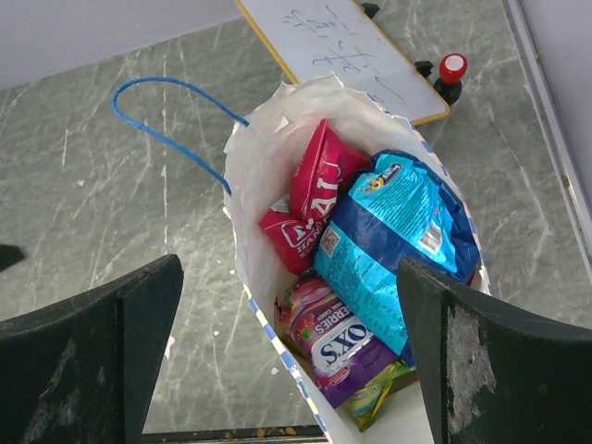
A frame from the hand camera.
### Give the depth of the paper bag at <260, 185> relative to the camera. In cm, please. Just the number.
38.8

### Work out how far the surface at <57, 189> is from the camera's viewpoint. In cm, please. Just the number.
69.1

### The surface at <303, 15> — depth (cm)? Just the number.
54.2

